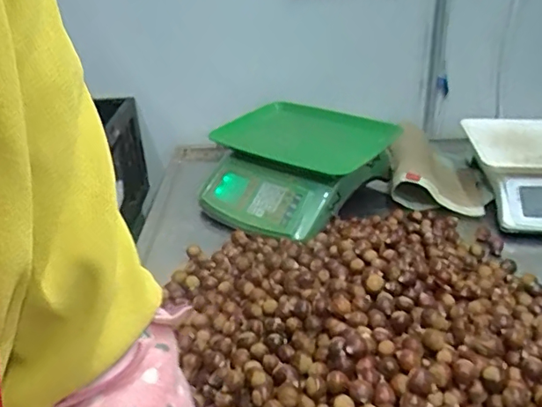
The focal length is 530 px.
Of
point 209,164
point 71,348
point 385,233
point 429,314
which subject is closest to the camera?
point 71,348

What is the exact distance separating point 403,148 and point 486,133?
0.618ft

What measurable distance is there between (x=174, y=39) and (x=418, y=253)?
789 mm

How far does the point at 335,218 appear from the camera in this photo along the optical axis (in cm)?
83.6

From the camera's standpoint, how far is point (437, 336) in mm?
549

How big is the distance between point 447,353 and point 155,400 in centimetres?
34.9

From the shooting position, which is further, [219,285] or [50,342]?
[219,285]

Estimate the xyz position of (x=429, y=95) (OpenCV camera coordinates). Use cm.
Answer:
(29.9, -20.3, 100.4)

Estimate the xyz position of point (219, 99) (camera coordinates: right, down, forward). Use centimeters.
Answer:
(-11.2, -22.7, 116.3)

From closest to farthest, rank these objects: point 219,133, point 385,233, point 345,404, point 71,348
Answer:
point 71,348
point 345,404
point 385,233
point 219,133

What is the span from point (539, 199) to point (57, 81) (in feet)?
2.739

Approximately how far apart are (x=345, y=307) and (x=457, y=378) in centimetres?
14.8

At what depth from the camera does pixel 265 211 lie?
2.759 ft

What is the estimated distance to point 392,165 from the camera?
905mm

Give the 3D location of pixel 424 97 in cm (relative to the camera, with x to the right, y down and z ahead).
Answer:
(29.5, -20.3, 102.4)

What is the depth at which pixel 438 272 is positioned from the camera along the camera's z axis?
694 mm

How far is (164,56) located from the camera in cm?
124.6

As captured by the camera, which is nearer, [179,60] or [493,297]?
[493,297]

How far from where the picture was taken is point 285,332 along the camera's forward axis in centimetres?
62.4

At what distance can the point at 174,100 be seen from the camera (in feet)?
4.027

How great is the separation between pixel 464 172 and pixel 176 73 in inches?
26.31

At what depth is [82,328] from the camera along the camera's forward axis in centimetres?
26.2

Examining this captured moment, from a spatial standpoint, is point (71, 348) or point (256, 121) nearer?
point (71, 348)
